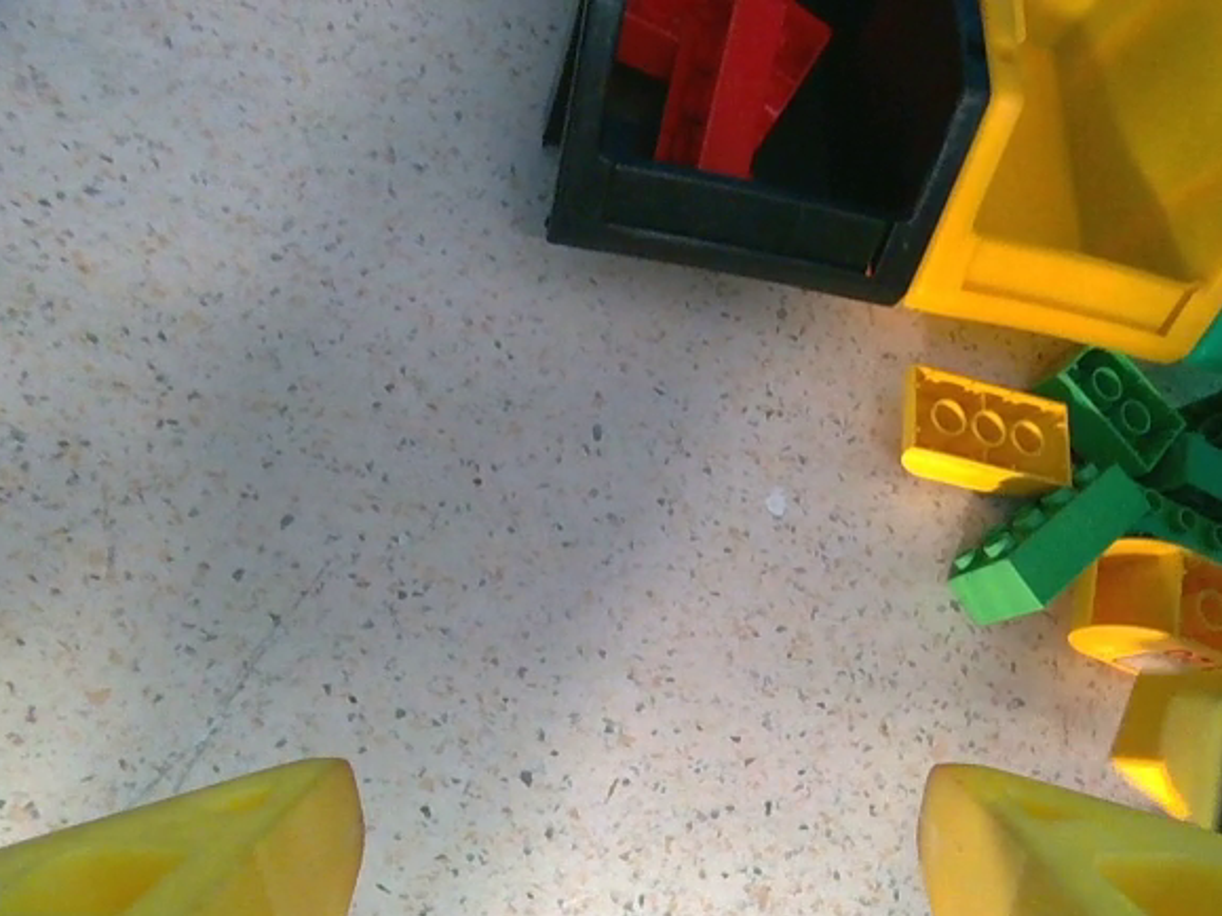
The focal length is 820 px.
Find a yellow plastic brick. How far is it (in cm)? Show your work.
Location: (980, 437)
Edge pixels: (974, 488), (1000, 386)
Size in pixels = √((1000 − 974)² + (488 − 386)²) = 105 px
Real size ≈ 3.7 cm
Depth = focal length × real size / size in pixels = 820 × 3.7 / 105 = 28.9 cm
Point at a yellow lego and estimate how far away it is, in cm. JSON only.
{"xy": [1159, 611], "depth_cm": 25.8}
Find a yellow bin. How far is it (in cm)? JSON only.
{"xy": [1130, 174], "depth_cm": 32.4}
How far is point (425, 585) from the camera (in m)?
0.23
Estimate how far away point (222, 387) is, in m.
0.23
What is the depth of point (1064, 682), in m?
0.29
